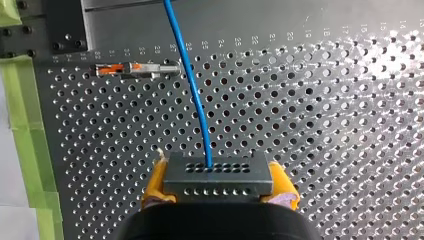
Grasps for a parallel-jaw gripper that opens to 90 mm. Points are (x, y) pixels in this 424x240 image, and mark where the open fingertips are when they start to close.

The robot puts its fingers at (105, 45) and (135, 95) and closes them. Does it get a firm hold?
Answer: Yes

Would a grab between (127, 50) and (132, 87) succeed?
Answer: Yes

